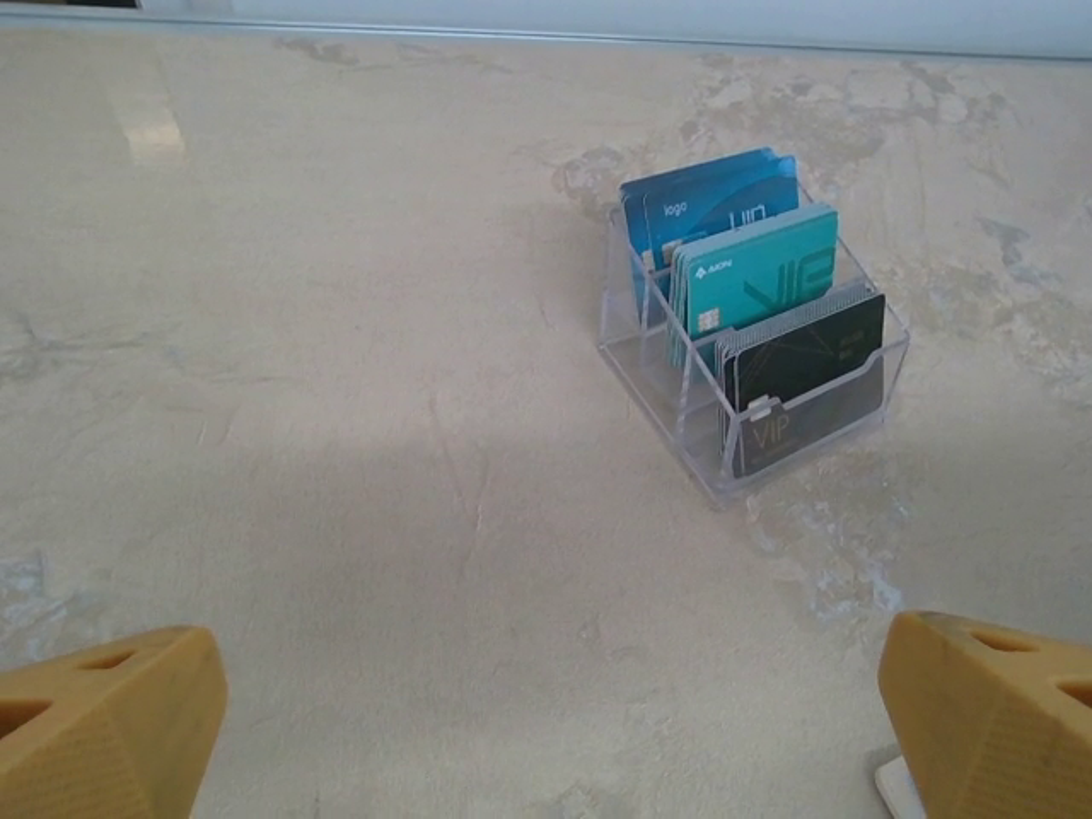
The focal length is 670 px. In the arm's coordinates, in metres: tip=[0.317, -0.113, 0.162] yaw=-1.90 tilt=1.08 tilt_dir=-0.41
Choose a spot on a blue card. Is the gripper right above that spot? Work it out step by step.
Blue card: pixel (715, 197)
Where the gripper would land: (473, 776)
Error right in the picture: about 0.086 m
Error up in the picture: about 0.212 m
Picture right, in the arm's axes = (cos(yaw), sin(yaw)) = (cos(-1.90), sin(-1.90)) = (-0.323, -0.946)
Picture up, in the arm's axes = (-sin(yaw), cos(yaw)) = (0.946, -0.323)
Move = error right * picture right + error up * picture up = 0.086 * (-0.323, -0.946) + 0.212 * (0.946, -0.323) = (0.173, -0.150) m
Goal = tip + move = (0.317, -0.113) + (0.173, -0.150) = (0.490, -0.263) m
Distance to move = sqrt(0.173^2 + (-0.150)^2) = 0.229 m
Lined up (within 0.02 m)? 0.229 >= 0.02, so no
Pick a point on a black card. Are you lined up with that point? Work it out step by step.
Black card: pixel (813, 350)
Where the gripper would land: (473, 776)
Error right in the picture: about 0.126 m
Error up in the picture: about 0.149 m
Picture right, in the arm's axes = (cos(yaw), sin(yaw)) = (cos(-1.90), sin(-1.90)) = (-0.323, -0.946)
Picture up, in the arm's axes = (-sin(yaw), cos(yaw)) = (0.946, -0.323)
Move = error right * picture right + error up * picture up = 0.126 * (-0.323, -0.946) + 0.149 * (0.946, -0.323) = (0.100, -0.167) m
Goal = tip + move = (0.317, -0.113) + (0.100, -0.167) = (0.417, -0.280) m
Distance to move = sqrt(0.100^2 + (-0.167)^2) = 0.195 m
Lined up (within 0.02 m)? 0.195 >= 0.02, so no
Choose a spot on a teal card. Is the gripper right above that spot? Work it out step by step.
Teal card: pixel (760, 273)
Where the gripper would land: (473, 776)
Error right in the picture: about 0.106 m
Error up in the picture: about 0.182 m
Picture right, in the arm's axes = (cos(yaw), sin(yaw)) = (cos(-1.90), sin(-1.90)) = (-0.323, -0.946)
Picture up, in the arm's axes = (-sin(yaw), cos(yaw)) = (0.946, -0.323)
Move = error right * picture right + error up * picture up = 0.106 * (-0.323, -0.946) + 0.182 * (0.946, -0.323) = (0.138, -0.159) m
Goal = tip + move = (0.317, -0.113) + (0.138, -0.159) = (0.455, -0.272) m
Distance to move = sqrt(0.138^2 + (-0.159)^2) = 0.211 m
Lined up (within 0.02 m)? 0.211 >= 0.02, so no
